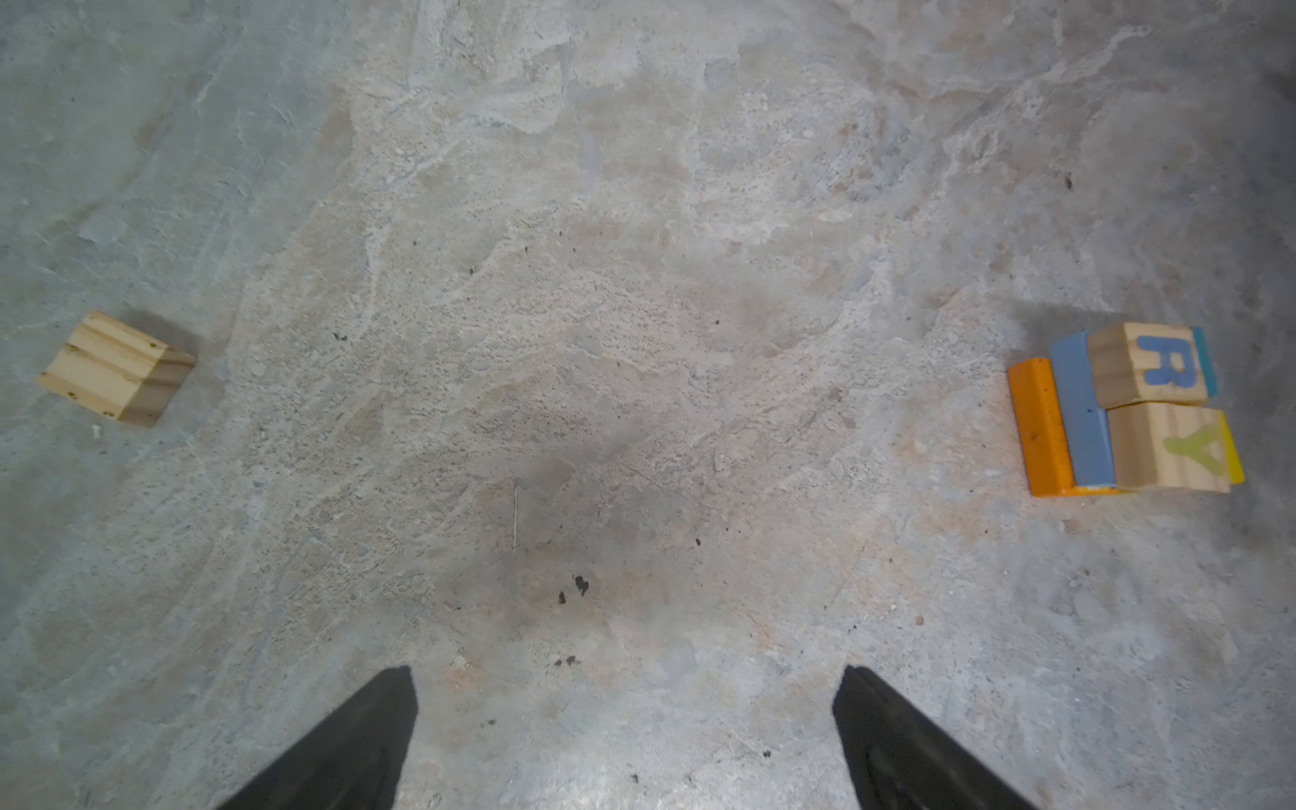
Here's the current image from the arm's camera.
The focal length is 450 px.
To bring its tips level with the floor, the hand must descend 3.3 inches.
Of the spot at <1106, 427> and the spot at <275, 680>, the spot at <1106, 427> is higher.
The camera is 7.4 inches above the floor.
